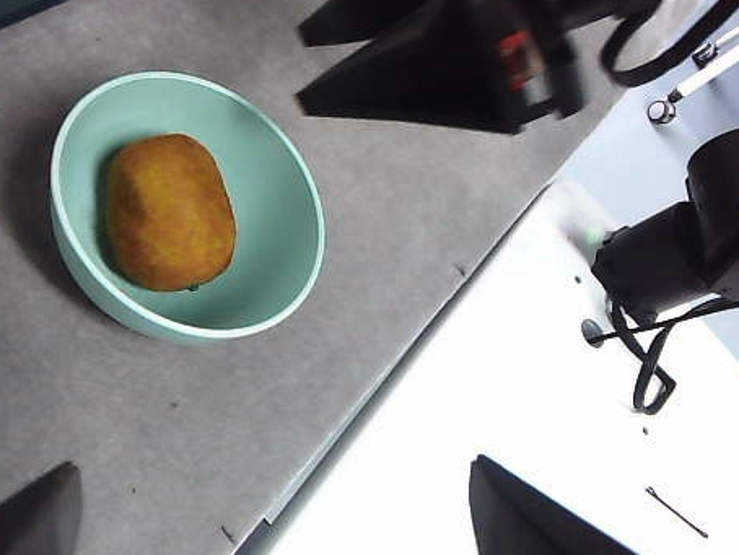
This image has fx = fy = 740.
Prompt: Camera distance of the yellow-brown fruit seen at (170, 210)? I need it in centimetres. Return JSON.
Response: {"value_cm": 30.7}

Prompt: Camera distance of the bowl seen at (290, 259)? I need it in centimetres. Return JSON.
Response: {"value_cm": 33.8}

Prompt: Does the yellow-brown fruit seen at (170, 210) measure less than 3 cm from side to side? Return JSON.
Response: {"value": false}

